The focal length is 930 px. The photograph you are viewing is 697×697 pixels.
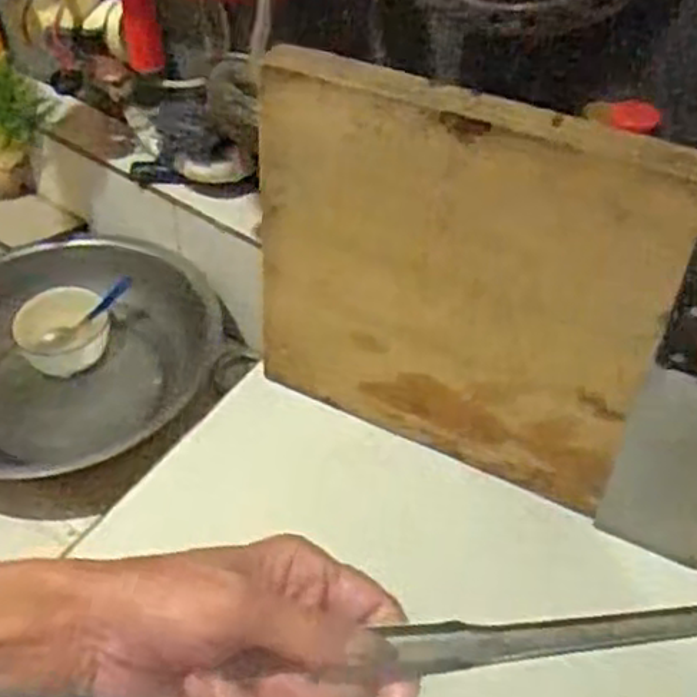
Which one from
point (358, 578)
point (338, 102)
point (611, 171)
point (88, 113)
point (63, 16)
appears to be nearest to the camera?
point (358, 578)

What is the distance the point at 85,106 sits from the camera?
1.195 metres

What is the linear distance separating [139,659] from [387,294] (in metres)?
0.390

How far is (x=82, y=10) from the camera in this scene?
94.9 centimetres

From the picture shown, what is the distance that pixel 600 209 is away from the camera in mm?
575

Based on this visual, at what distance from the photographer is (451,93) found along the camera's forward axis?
59.2 centimetres

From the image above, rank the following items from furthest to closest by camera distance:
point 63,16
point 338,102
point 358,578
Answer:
1. point 63,16
2. point 338,102
3. point 358,578

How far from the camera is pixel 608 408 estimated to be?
66.8 centimetres

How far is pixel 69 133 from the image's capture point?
1.199 metres

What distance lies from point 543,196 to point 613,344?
114 millimetres

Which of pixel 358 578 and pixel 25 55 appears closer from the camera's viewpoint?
pixel 358 578

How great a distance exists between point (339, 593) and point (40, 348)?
0.816 m

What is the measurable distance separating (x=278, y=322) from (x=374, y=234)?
14.7 centimetres

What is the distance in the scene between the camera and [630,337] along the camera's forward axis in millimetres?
617

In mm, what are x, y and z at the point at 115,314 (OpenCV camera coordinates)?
(-286, -46, 1145)

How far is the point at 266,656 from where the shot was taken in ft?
1.165

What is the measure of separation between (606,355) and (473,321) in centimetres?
9.6

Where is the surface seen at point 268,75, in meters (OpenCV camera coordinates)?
(-0.056, -0.194, 0.639)

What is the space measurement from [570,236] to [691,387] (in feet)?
0.416

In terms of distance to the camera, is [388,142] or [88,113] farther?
[88,113]

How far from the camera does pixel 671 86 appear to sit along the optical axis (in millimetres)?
656

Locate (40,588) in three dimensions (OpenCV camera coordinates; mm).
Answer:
(-119, 91, 372)

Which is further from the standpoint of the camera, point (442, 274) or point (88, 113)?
point (88, 113)
